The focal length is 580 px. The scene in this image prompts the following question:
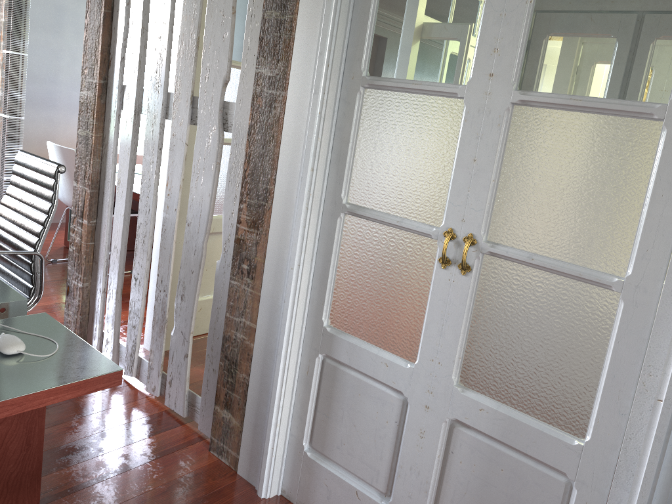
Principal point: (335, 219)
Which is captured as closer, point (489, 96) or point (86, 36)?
point (489, 96)

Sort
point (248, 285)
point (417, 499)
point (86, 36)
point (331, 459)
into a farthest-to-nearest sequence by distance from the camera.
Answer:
point (86, 36) > point (248, 285) > point (331, 459) > point (417, 499)

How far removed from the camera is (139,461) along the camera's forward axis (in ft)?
7.32

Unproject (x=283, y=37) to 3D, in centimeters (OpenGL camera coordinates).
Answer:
(-18, 63, -200)

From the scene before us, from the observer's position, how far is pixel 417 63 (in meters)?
1.73

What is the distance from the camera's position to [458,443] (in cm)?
169

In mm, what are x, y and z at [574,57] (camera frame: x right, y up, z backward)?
(592, 402, -1442)

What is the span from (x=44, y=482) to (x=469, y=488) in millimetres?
1459

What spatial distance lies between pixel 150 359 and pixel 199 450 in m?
0.53

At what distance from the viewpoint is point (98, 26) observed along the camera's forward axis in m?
2.78

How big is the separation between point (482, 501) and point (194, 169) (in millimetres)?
1615

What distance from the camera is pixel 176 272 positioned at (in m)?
3.14

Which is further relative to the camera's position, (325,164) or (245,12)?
(245,12)

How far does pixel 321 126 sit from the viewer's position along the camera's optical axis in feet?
6.22

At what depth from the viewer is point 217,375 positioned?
2375mm

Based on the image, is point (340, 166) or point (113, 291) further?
point (113, 291)

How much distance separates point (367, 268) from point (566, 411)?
0.71 meters

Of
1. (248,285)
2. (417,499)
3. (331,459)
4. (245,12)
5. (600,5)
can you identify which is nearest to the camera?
(600,5)

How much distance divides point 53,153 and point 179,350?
230 centimetres

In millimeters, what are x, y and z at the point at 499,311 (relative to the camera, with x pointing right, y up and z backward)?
(449, -253, -1598)

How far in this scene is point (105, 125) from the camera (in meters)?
2.85

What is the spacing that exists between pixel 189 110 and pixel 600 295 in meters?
1.73

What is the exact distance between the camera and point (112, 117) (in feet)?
9.21
